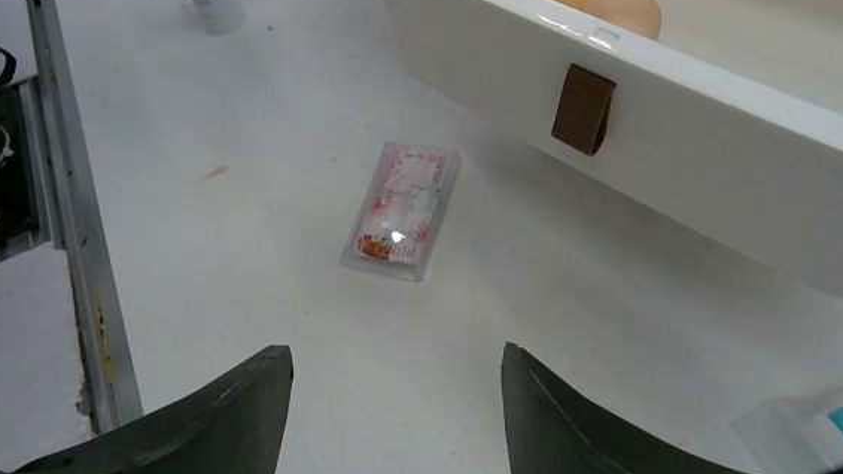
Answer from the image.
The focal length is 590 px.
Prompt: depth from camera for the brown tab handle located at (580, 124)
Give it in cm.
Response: 24.2 cm

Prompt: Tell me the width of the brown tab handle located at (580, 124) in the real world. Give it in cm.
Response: 2.1 cm

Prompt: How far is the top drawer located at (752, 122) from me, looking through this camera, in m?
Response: 0.195 m

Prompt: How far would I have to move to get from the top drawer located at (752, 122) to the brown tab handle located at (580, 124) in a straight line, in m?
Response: 0.067 m

